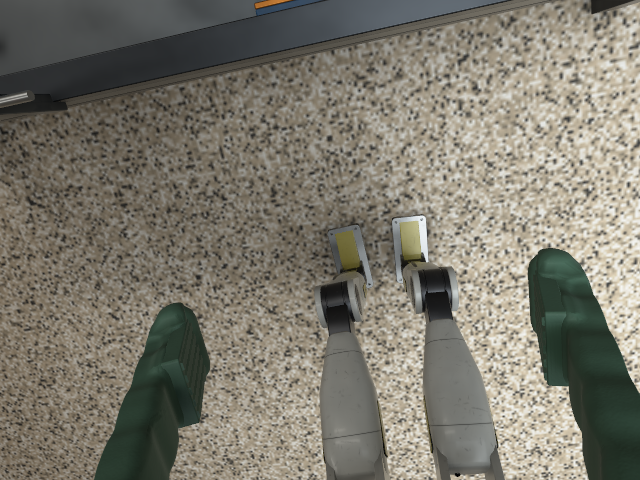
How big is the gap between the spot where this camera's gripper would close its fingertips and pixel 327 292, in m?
0.77

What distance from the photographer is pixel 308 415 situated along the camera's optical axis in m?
1.69

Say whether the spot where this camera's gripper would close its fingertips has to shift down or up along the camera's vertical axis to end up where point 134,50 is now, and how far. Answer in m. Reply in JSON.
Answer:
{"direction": "up", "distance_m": 0.240}

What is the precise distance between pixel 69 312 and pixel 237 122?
0.95 m

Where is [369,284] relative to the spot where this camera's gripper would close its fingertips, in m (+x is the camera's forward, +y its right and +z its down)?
(1.295, 0.149, 0.118)

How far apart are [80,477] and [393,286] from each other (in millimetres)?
1570

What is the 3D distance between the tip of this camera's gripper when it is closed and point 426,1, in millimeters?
405

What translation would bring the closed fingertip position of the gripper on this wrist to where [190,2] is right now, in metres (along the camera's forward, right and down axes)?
(0.329, -0.161, -0.297)

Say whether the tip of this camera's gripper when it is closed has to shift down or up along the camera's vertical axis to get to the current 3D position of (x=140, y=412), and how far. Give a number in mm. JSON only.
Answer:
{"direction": "down", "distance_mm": 19}

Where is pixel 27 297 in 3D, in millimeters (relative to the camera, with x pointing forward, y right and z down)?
(1620, -1065, 209)

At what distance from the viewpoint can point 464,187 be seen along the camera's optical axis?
1.37m

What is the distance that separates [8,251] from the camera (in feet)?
5.14

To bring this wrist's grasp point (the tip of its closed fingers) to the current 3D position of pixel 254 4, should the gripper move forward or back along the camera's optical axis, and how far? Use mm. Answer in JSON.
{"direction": "forward", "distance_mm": 311}

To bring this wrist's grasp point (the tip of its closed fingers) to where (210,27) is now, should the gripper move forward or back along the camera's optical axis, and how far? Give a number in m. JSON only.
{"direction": "forward", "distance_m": 0.308}

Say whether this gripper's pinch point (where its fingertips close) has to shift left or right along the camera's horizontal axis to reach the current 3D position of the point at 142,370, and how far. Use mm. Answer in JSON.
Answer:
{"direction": "left", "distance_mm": 72}

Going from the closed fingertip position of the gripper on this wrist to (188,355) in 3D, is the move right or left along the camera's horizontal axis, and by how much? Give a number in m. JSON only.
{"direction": "left", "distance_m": 0.061}

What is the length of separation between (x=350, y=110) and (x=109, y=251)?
3.098 feet

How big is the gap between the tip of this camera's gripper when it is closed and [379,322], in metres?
1.40

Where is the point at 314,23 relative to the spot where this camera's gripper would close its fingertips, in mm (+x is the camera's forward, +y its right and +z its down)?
(298, -21, -258)

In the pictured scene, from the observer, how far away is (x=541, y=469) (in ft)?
5.51
